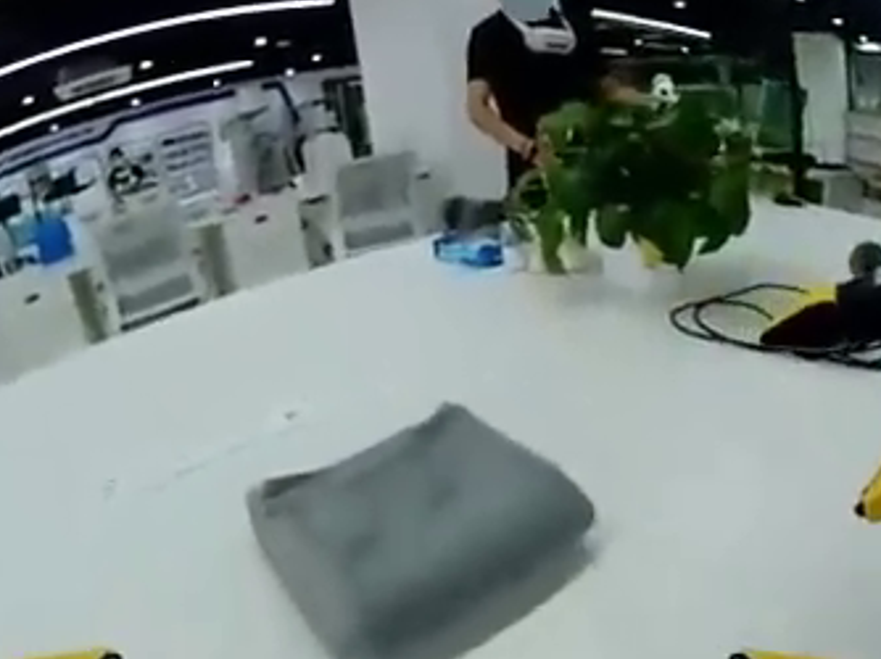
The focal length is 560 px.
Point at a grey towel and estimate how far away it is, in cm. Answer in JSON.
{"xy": [441, 523], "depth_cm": 34.2}
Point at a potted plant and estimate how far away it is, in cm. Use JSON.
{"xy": [658, 175], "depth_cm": 64.2}
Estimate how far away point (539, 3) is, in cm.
151.0
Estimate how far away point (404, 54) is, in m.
3.09
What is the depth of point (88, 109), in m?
4.35
